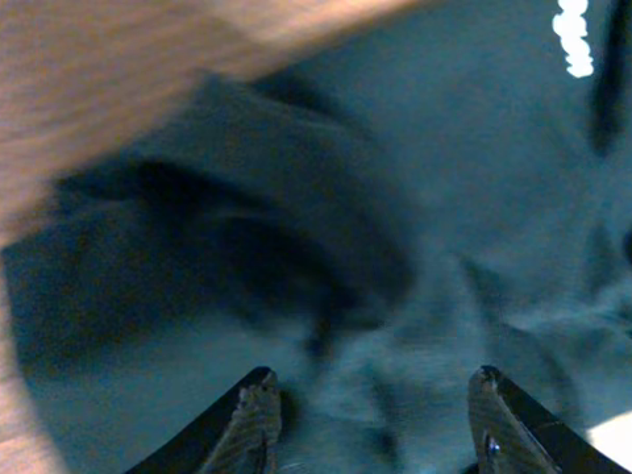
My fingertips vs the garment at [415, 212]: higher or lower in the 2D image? In the 2D image, the fingertips appear lower than the garment at [415, 212].
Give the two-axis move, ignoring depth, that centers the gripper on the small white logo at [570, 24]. Move the gripper 8.2 cm right and 7.4 cm up.
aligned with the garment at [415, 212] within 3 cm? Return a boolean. true
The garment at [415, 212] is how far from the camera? Its depth is about 17.4 cm.
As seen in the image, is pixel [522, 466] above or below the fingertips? Pixel [522, 466] appears below the fingertips in the image.
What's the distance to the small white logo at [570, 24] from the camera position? The camera is 17.8 cm from the small white logo at [570, 24].
